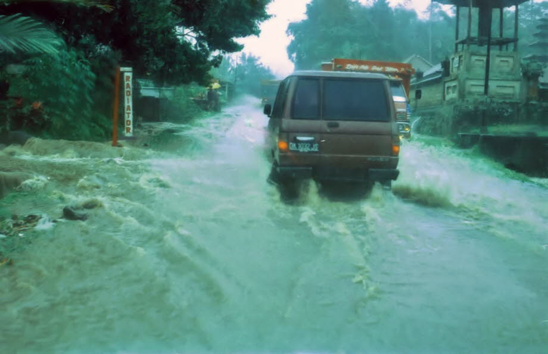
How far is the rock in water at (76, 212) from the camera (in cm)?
704.7
